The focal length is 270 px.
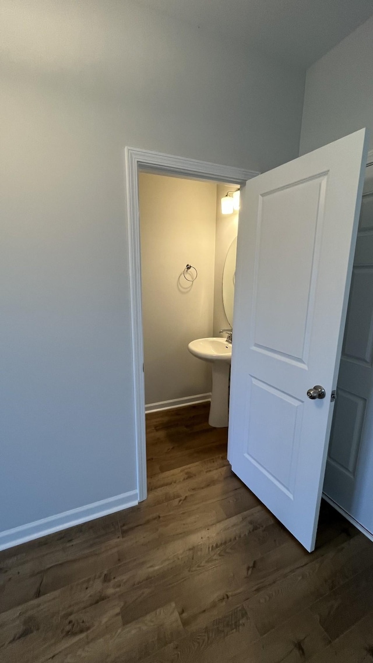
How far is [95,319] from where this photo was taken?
55.2 inches

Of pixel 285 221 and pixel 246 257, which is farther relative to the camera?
pixel 246 257

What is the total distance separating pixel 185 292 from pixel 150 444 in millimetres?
1470

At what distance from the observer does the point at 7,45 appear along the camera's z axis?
3.51ft

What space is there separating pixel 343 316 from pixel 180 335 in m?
1.86

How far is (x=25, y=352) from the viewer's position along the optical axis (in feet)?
4.26

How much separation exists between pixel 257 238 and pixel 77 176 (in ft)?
3.20

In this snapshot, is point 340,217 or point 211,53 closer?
point 340,217

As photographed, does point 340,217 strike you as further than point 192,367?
No

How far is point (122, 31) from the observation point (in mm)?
1230

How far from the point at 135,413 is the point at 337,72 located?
7.20 feet

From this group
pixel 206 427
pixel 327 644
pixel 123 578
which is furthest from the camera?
pixel 206 427

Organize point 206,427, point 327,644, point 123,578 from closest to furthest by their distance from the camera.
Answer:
point 327,644 → point 123,578 → point 206,427

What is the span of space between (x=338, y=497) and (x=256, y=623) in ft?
2.82

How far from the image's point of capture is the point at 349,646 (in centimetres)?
107

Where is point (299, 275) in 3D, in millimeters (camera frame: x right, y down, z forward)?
(543, -271, 1307)

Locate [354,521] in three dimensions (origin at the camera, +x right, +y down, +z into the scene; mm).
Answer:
(979, 1104, 1578)

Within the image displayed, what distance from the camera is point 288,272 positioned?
136cm

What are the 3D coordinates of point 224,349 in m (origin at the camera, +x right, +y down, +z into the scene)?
(0.35, 0.17, 2.53)

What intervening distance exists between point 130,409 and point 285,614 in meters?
1.15

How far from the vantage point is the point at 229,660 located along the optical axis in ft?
3.37

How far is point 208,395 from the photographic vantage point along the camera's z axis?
311 centimetres

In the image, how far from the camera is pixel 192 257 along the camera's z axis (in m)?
2.72
